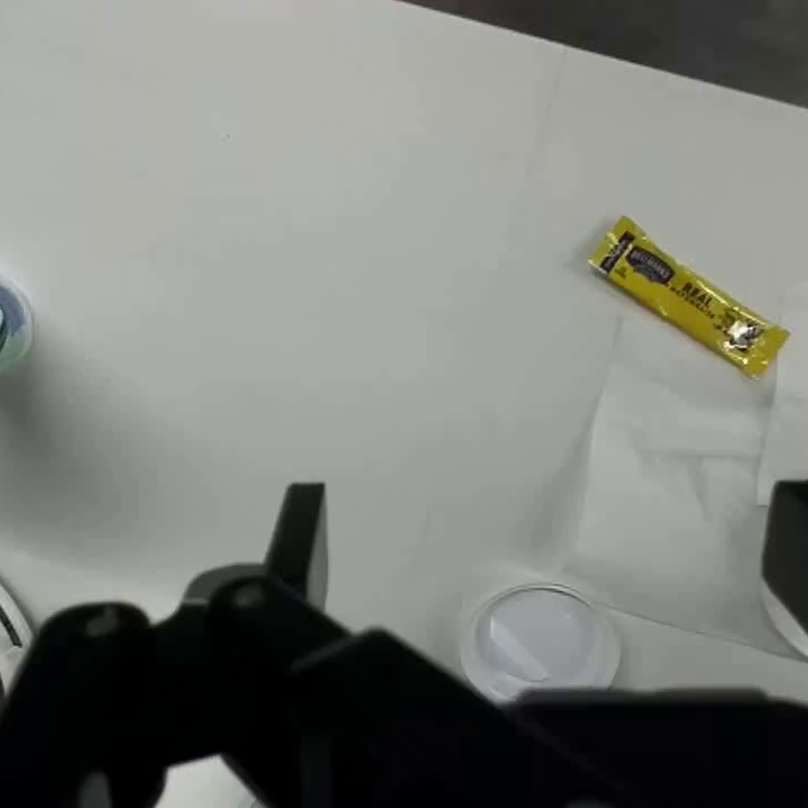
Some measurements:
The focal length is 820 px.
Suppose the picture is mirrored left-to-right. Is the white lid then to the left or right of the yellow packet at (689,296)?
Answer:
Right.
If the image centre were the origin and the x-axis pointed left, would the white lid's x value be positive or negative?
Answer:
Negative.
